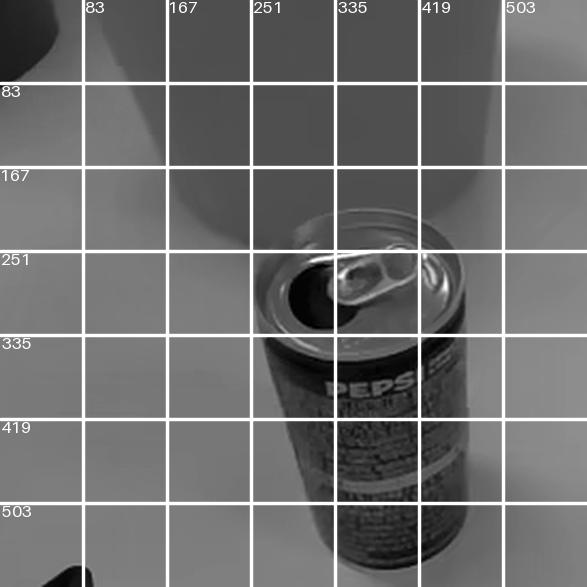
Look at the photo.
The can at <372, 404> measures 5 centimeters across.
